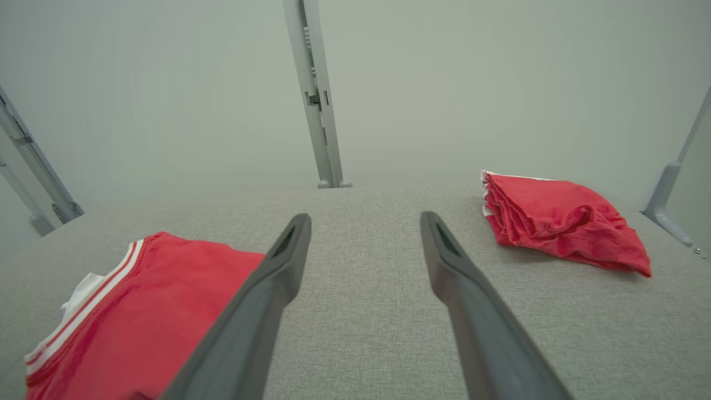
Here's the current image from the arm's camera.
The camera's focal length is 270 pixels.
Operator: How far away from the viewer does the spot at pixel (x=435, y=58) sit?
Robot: 64.7 centimeters
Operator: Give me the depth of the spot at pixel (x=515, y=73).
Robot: 64.4 centimeters
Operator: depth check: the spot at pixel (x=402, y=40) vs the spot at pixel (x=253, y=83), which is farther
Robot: the spot at pixel (x=253, y=83)
